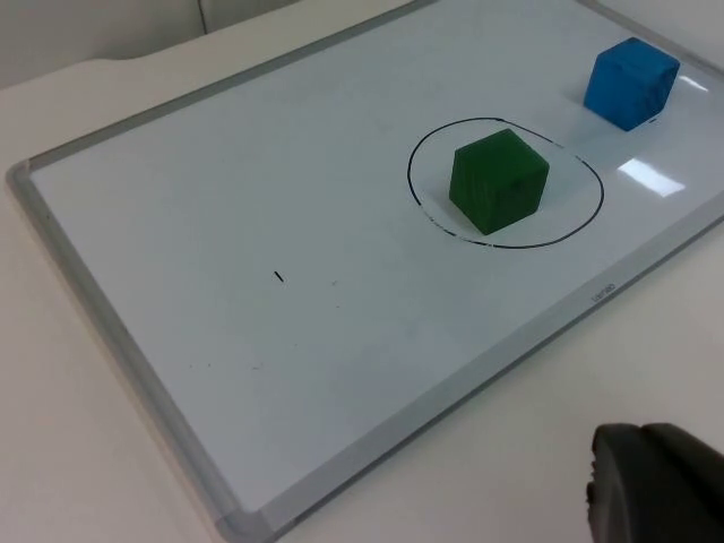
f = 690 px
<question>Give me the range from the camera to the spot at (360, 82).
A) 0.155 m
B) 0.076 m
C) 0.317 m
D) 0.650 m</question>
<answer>D)</answer>
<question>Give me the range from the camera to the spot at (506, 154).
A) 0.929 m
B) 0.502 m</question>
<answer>B)</answer>
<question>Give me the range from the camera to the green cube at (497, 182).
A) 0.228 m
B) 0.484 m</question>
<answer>B)</answer>
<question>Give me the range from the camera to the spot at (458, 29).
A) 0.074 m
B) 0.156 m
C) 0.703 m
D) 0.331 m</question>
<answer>C)</answer>
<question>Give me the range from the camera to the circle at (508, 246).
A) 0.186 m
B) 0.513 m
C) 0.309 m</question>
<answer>B)</answer>
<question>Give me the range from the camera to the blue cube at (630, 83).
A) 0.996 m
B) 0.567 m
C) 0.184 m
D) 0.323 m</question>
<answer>B)</answer>
